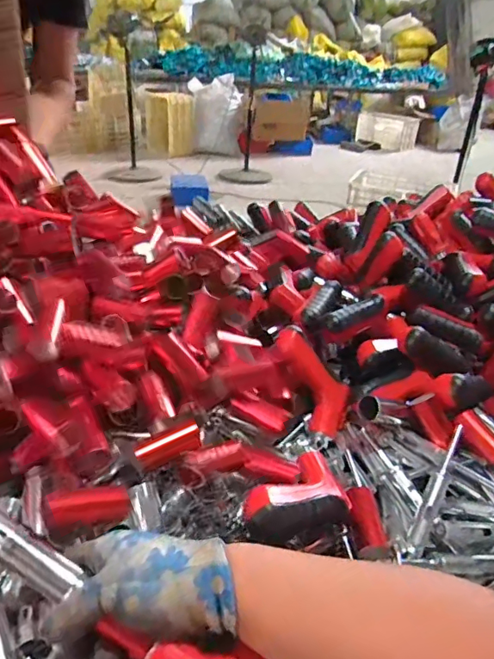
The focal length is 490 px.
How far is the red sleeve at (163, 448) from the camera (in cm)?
45.5
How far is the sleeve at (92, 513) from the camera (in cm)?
38.3
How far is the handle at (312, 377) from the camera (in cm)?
58.1
